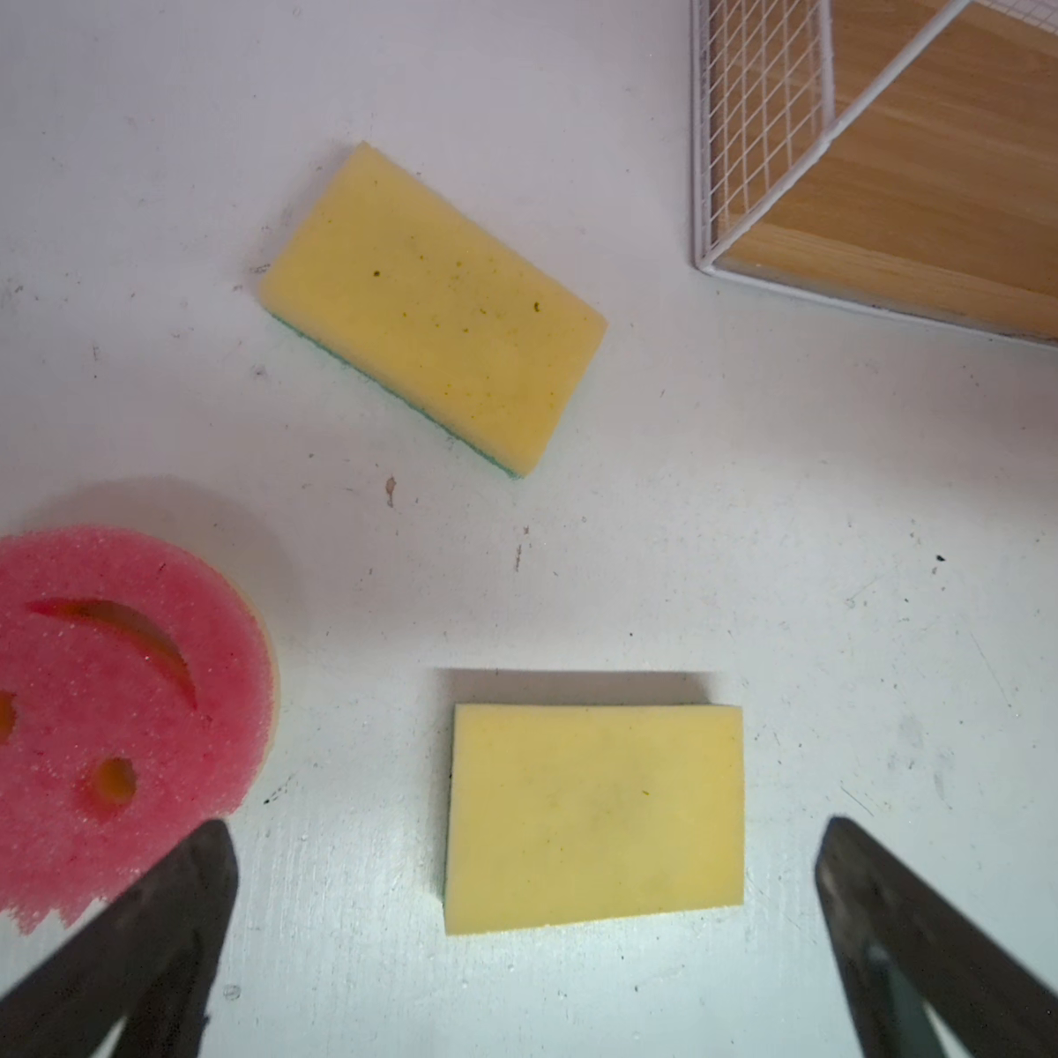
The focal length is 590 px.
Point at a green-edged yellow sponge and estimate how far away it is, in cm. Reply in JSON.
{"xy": [391, 280], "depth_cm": 21.8}
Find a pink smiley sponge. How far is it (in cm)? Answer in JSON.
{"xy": [56, 725], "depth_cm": 15.9}
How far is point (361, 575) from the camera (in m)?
0.221
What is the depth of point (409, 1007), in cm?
20.5
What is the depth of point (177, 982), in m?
0.082
